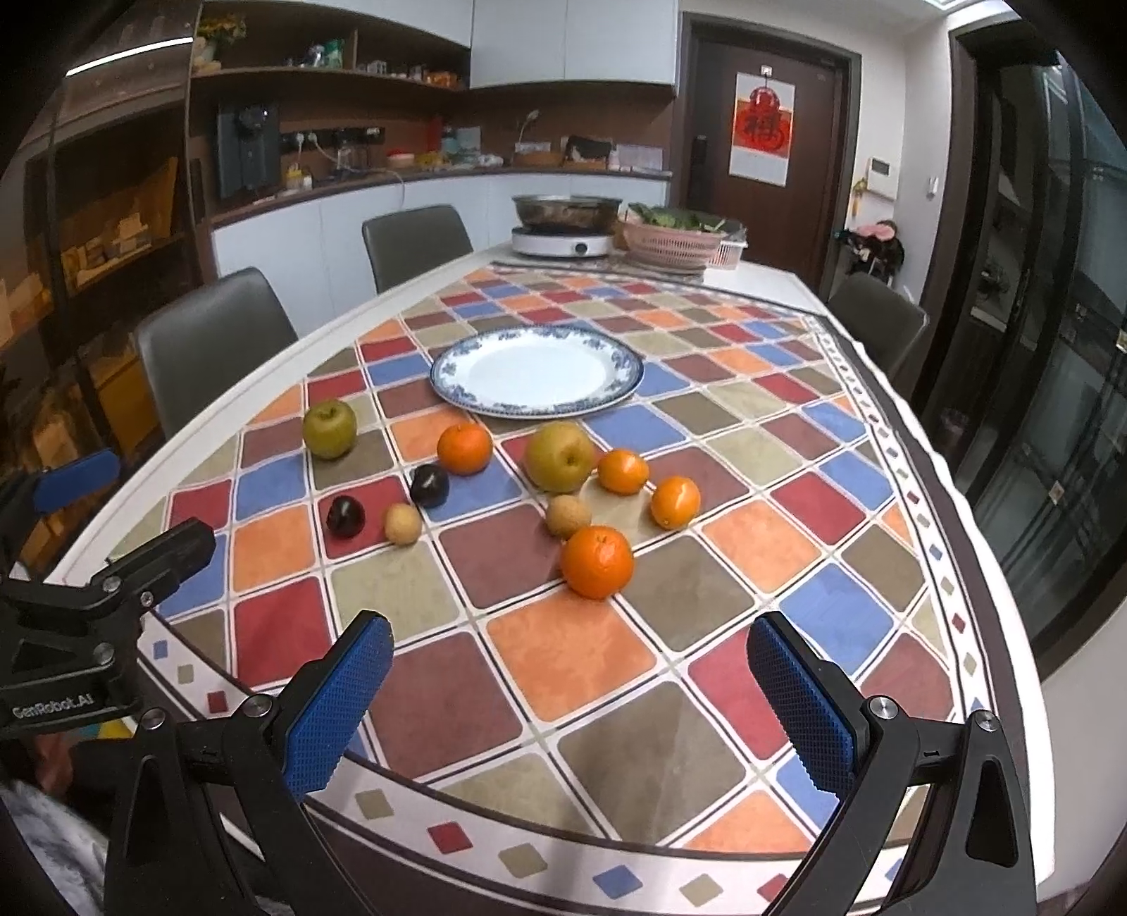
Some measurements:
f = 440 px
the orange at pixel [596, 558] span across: 0.039 m
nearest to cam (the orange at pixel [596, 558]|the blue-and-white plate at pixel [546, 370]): the orange
